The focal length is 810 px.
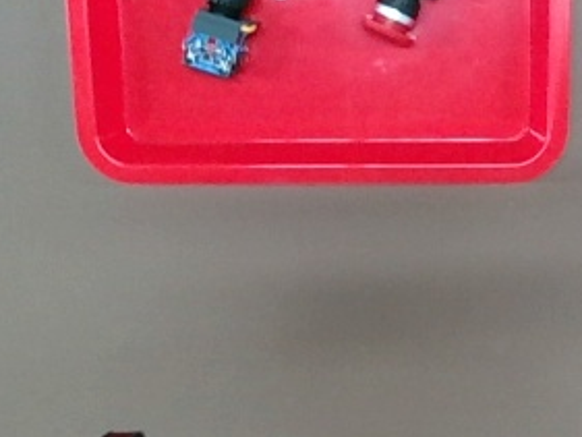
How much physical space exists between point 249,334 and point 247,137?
14.7 centimetres

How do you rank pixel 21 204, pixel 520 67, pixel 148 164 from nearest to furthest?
1. pixel 520 67
2. pixel 148 164
3. pixel 21 204

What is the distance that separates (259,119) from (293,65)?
4.5cm

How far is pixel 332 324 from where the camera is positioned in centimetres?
60.5

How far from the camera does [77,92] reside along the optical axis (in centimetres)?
56.0

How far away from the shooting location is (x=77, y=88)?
55.9 centimetres

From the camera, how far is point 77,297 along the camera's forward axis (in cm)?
63.2

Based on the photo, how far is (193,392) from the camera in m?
0.637

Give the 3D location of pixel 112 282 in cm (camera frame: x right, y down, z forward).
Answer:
(-12.7, 4.5, 62.4)

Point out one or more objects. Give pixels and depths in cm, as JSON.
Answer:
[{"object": "red buttons", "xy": [222, 23], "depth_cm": 53.2}]

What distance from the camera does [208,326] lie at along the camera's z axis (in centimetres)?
62.1

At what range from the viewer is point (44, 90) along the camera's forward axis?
0.595 metres

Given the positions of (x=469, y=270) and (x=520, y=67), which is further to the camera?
(x=469, y=270)

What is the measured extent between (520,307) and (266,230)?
0.194 metres

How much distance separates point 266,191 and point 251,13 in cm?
12.6

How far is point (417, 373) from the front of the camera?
1.984ft

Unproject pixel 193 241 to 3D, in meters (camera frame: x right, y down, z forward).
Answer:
(-0.068, 0.015, 0.606)
